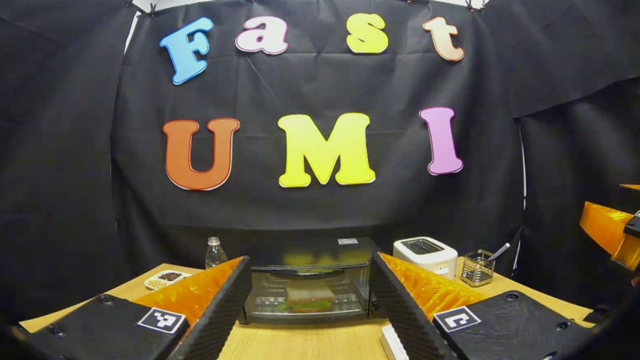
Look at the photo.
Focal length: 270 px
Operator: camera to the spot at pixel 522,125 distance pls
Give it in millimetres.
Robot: 820 mm.
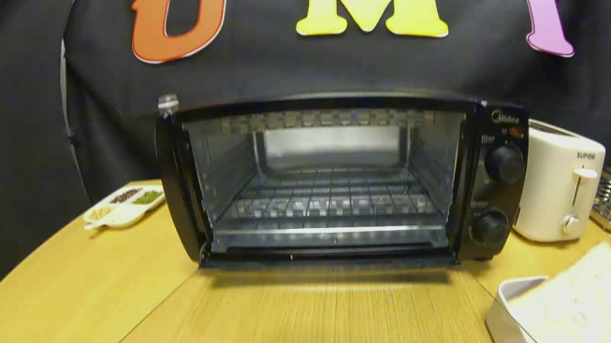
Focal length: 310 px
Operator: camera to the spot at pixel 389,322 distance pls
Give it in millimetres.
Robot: 204 mm.
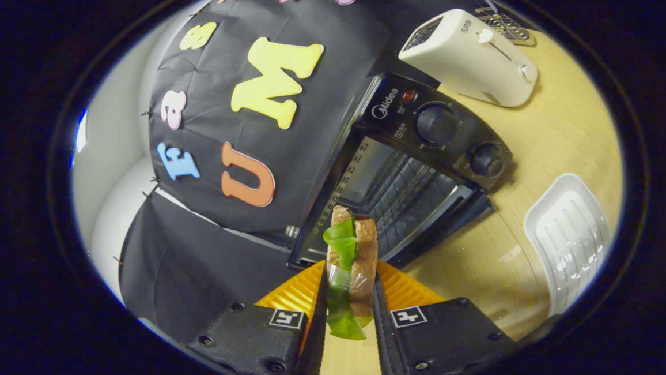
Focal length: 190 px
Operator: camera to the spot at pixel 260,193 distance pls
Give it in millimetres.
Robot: 834 mm.
